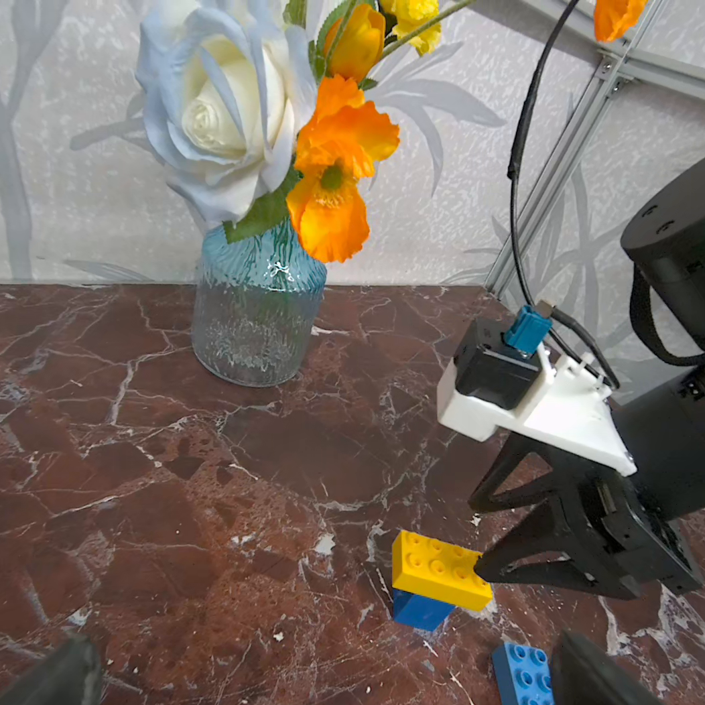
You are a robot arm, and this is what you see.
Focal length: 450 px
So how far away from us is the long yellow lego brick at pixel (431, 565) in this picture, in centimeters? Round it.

30cm

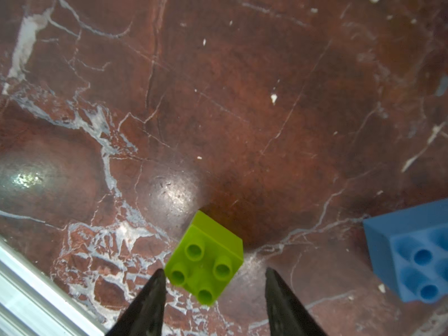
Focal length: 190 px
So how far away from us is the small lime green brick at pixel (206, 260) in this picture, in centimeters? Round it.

9cm

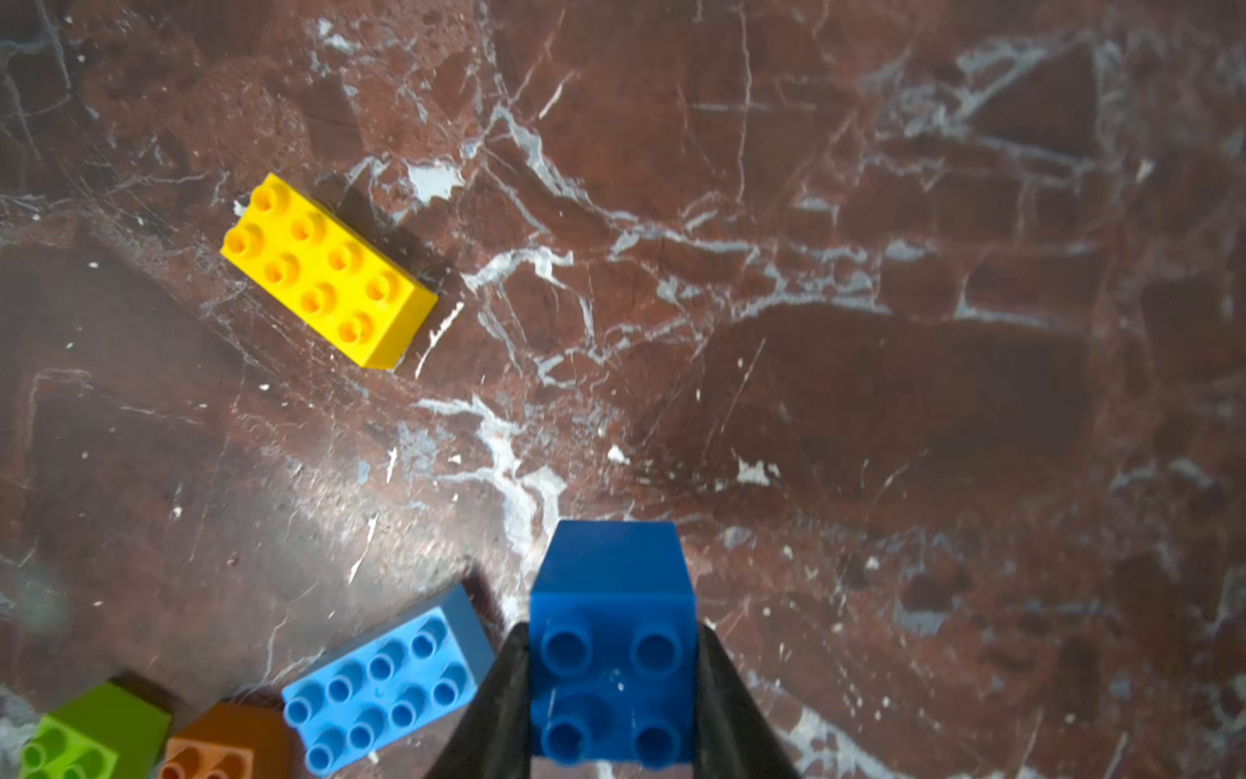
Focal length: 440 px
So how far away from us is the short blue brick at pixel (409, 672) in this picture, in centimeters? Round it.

15cm

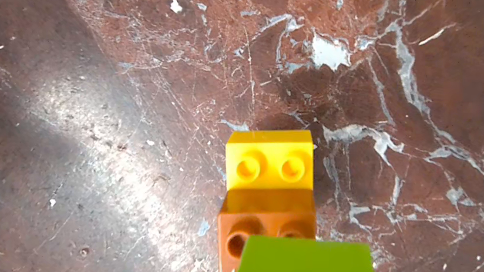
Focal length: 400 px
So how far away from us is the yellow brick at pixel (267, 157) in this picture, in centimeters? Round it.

15cm

